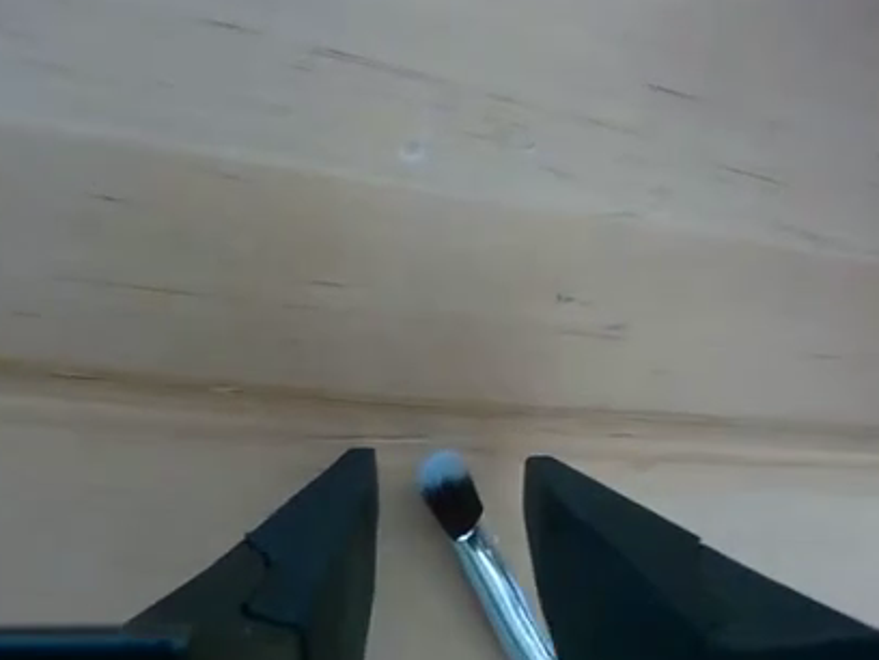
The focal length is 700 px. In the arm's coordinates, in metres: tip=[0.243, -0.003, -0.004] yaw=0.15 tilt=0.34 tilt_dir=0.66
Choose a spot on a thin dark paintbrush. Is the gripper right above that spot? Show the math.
Thin dark paintbrush: at (479, 581)
Spot straight below the gripper: (452, 482)
Gap right in the image ≈ 0.003 m
Gap up in the image ≈ -0.015 m
Image right, in the arm's axes = (cos(yaw), sin(yaw)) = (cos(0.15), sin(0.15)) = (0.989, 0.149)
Image up, in the arm's axes = (-sin(yaw), cos(yaw)) = (-0.149, 0.989)
Move = gap right × image right + gap up × image up = 0.003 × (0.989, 0.149) + (-0.015) × (-0.149, 0.989) = (0.005, -0.014) m
Goal = tip + move = (0.243, -0.003) + (0.005, -0.014) = (0.248, -0.017) m
Distance to move = √(0.005² + (-0.014)²) = 0.015 m
Lined up (within 0.02 m)? 0.015 < 0.02, so yes
